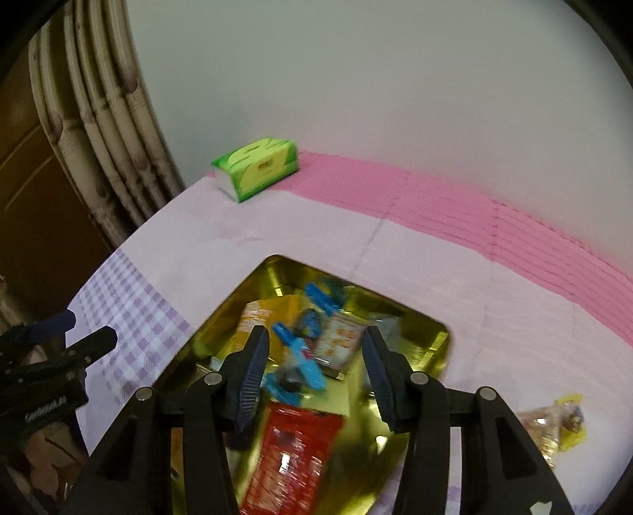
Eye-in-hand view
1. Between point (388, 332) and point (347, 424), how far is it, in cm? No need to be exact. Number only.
8
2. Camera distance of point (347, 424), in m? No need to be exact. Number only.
0.16
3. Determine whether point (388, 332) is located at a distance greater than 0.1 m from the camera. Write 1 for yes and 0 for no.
1
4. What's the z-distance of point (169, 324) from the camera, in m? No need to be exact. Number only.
0.24
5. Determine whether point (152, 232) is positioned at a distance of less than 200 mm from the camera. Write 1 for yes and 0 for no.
0
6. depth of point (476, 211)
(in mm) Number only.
300
